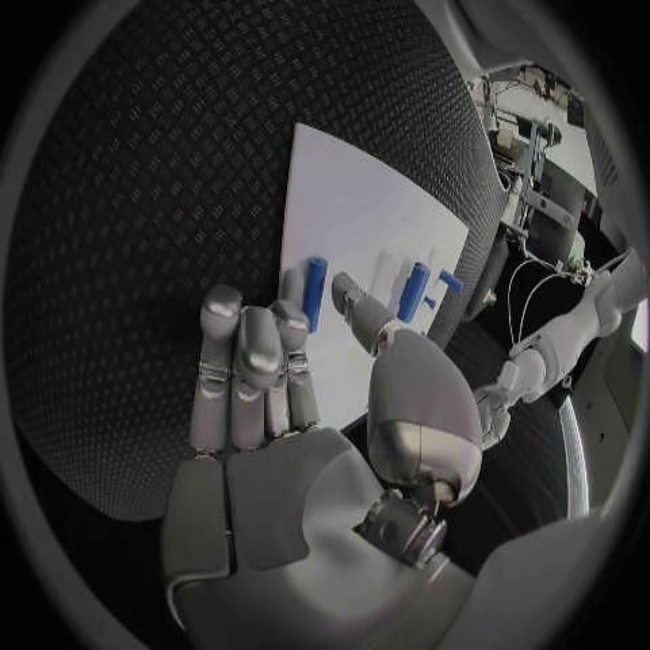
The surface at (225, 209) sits 0.094 metres from the camera.
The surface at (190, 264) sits 0.097 metres from the camera.
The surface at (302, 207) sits 0.113 metres from the camera.
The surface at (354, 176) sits 0.120 metres from the camera.
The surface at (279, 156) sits 0.093 metres from the camera.
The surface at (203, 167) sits 0.075 metres from the camera.
